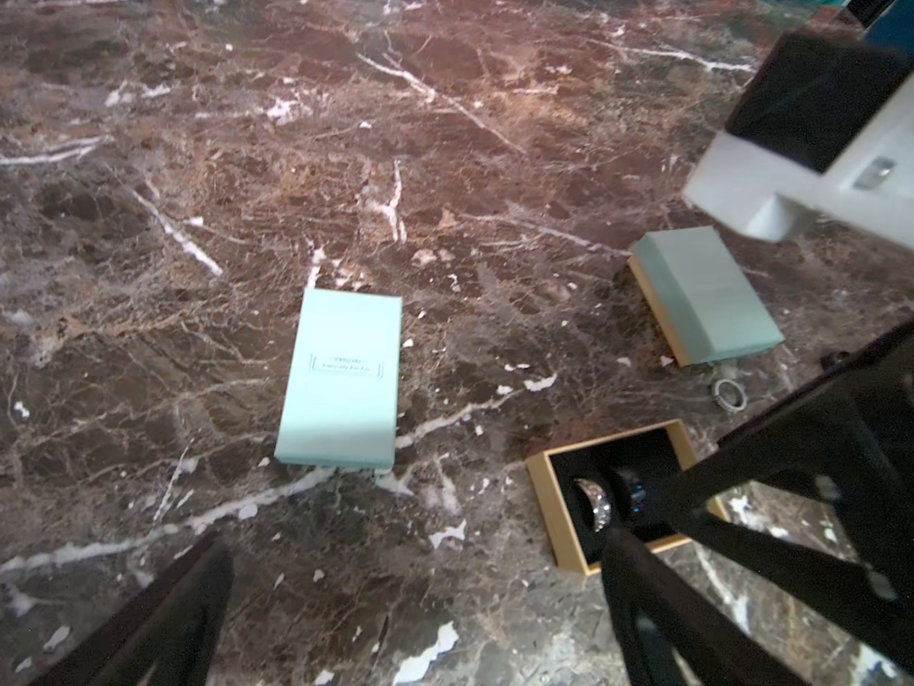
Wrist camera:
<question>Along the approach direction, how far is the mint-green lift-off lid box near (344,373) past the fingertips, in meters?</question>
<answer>Around 0.092 m</answer>
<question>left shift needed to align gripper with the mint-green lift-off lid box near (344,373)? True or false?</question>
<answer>True</answer>
